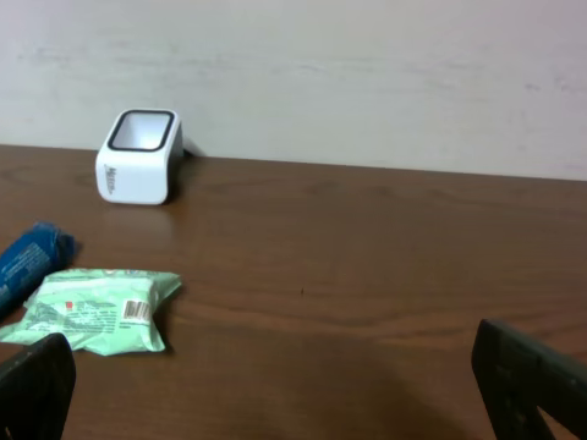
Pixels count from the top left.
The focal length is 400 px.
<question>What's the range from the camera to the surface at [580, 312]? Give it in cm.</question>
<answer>37.1 centimetres, roughly.</answer>
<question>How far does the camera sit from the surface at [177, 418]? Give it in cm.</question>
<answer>Somewhere near 25.5 centimetres.</answer>
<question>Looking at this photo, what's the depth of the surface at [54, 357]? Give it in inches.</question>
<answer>I'd say 3.3 inches.</answer>
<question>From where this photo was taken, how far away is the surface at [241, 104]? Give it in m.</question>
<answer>The surface at [241, 104] sits about 0.588 metres away.</answer>
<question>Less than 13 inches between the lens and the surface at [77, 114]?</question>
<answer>Nope</answer>
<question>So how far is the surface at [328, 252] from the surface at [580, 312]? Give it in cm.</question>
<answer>Just about 23.1 centimetres.</answer>
